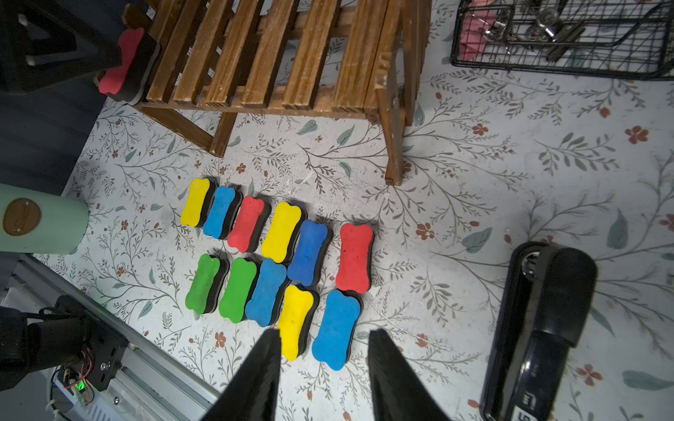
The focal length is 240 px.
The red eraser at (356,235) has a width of 34 mm.
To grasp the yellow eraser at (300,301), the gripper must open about 35 mm.
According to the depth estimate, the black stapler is 175 mm from the camera.
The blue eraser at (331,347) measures 36 mm across.
